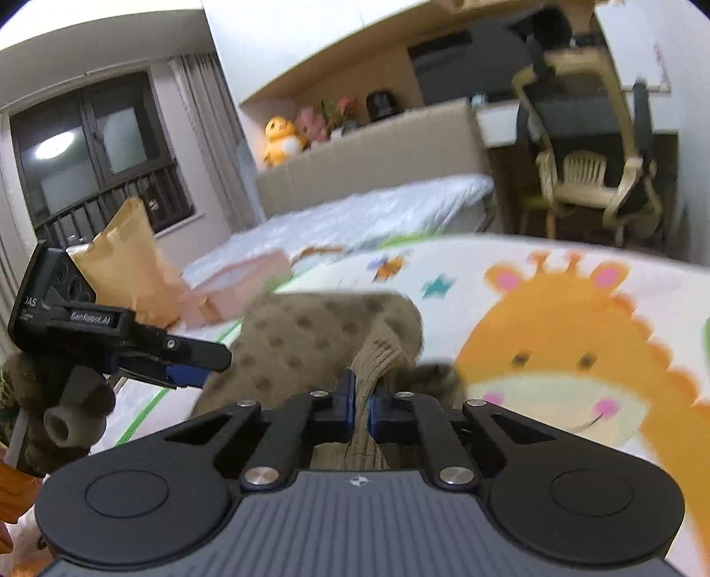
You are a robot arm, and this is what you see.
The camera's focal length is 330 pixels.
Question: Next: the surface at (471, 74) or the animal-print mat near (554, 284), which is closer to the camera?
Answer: The animal-print mat near (554, 284).

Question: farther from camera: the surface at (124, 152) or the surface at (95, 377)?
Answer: The surface at (124, 152).

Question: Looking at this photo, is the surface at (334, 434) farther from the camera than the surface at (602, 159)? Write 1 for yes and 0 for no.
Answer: 0

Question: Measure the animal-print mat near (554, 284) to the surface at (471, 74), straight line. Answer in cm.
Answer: Approx. 151.2 cm.

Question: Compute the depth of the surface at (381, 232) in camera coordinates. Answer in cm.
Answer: Approx. 81.4 cm.

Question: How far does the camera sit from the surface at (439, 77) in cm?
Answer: Approx. 140.8 cm.

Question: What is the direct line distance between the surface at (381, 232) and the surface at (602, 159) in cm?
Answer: Approx. 78.9 cm.

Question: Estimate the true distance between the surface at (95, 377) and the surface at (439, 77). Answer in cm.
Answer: Approx. 183.2 cm.

